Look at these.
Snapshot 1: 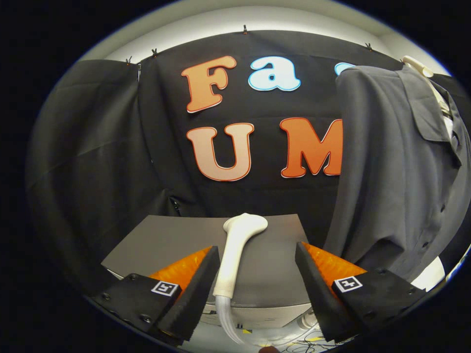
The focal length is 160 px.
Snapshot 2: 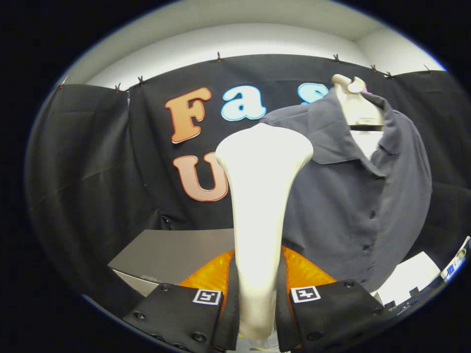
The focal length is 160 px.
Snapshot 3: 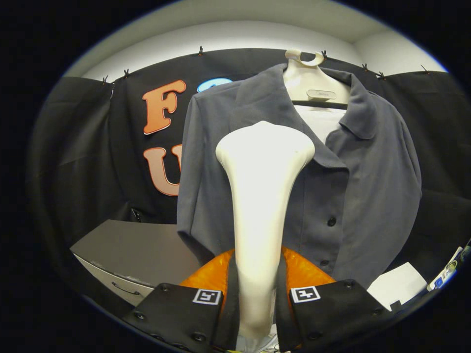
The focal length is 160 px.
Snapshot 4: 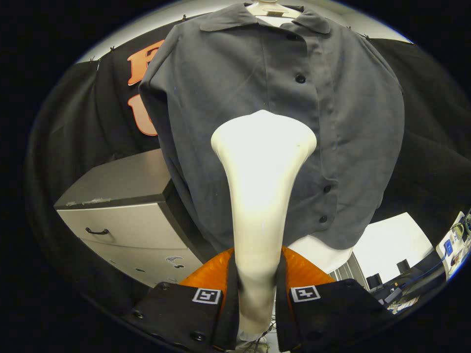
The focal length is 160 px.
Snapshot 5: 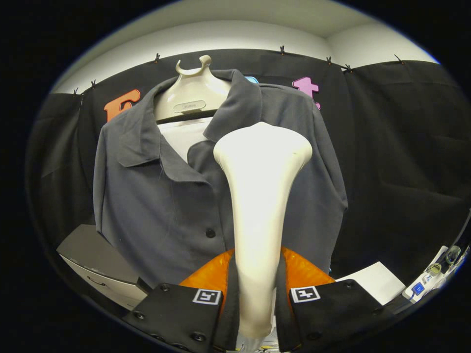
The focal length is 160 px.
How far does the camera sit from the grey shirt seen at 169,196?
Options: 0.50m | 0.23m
0.23m
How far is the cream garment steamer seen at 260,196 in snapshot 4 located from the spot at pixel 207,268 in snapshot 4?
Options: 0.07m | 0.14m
0.07m
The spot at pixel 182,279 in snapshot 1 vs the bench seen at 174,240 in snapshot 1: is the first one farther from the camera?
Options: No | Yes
No
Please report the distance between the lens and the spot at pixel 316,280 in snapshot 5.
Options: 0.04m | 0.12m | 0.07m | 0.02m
0.07m
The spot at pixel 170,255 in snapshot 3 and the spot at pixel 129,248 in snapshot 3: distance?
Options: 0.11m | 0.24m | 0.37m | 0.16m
0.16m
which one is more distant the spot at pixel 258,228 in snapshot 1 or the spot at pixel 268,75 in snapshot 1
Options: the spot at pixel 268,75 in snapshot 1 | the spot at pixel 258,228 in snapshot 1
the spot at pixel 268,75 in snapshot 1
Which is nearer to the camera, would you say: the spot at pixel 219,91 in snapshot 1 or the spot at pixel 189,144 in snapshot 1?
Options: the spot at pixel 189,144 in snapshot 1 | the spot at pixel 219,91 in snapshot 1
the spot at pixel 219,91 in snapshot 1
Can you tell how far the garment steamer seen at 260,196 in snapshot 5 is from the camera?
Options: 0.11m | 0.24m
0.11m
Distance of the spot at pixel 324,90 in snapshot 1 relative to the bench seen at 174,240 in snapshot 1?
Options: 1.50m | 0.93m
0.93m
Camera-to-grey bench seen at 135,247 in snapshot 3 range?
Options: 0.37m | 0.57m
0.37m
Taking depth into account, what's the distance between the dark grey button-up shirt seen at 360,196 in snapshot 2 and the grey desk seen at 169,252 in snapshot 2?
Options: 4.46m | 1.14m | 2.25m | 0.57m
0.57m
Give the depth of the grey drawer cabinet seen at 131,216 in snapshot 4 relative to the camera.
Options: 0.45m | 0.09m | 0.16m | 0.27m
0.27m
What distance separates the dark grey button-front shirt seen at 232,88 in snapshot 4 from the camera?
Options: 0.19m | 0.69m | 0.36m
0.19m
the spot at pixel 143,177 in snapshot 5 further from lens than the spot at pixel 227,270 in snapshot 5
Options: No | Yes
Yes
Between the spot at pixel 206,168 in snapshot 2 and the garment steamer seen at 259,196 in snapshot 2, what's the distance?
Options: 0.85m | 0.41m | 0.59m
0.85m
